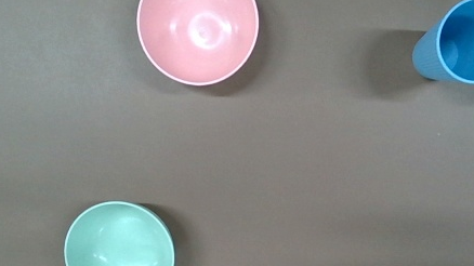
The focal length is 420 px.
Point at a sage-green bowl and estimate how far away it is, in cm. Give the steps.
Position in the image: (118, 255)
Opposite edges: (64, 255), (174, 255)
Apparent size = 174 - 64 = 110 px
True size ≈ 13.6 cm
Depth = focal length × true size / apparent size = 420 × 13.6 / 110 = 51.9 cm
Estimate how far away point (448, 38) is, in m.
0.50
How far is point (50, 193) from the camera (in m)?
0.55
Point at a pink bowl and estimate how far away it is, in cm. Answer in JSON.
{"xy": [199, 22], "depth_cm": 50.3}
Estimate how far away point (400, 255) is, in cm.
54.5
